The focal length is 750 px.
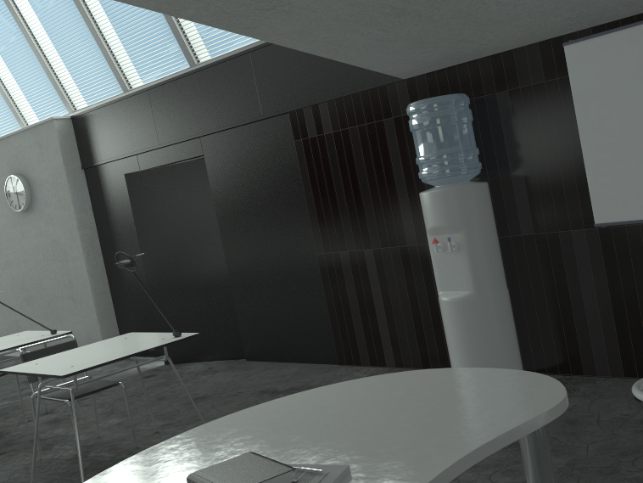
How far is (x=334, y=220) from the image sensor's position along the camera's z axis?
220 inches

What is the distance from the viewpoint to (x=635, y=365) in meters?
4.38

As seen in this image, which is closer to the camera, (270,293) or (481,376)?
(481,376)

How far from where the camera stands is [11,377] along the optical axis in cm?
757

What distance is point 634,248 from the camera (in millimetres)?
4252

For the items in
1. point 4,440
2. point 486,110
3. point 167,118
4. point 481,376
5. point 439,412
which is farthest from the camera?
point 167,118

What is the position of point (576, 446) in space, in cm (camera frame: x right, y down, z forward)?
(117, 94, 353)

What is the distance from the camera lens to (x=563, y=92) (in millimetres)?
4357

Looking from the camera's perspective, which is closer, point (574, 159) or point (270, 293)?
point (574, 159)

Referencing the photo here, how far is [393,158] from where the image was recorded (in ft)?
17.0

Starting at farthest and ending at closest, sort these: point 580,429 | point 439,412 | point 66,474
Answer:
1. point 66,474
2. point 580,429
3. point 439,412

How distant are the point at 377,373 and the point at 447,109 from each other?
2019 mm

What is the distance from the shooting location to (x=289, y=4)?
356cm

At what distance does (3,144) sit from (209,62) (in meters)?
3.34

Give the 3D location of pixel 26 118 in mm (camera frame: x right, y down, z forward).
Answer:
(-3264, -1363, 8182)

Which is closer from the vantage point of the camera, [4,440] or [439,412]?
[439,412]

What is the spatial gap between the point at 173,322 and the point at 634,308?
13.2 feet

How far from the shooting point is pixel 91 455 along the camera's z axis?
4.51 meters

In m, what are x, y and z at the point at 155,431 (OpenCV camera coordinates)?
(-1.07, 1.22, 4.79)

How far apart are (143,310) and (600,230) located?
4607 millimetres

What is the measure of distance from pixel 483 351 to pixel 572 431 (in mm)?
845

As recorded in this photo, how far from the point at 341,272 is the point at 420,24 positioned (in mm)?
2201

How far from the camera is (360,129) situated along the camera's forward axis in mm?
5306
